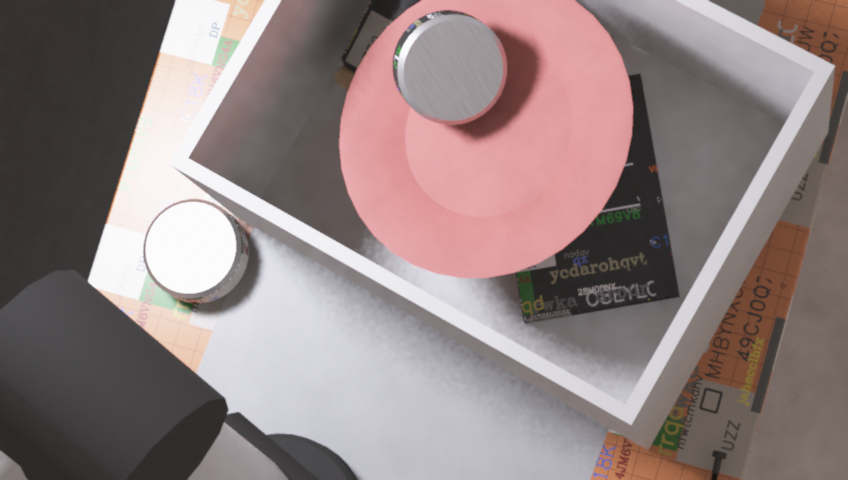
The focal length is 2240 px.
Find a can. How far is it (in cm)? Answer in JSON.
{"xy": [449, 67], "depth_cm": 170.1}
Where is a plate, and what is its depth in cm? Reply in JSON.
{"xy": [500, 158], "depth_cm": 172.9}
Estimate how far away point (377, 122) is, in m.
1.765
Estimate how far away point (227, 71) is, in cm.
169.4
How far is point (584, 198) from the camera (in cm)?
168.8
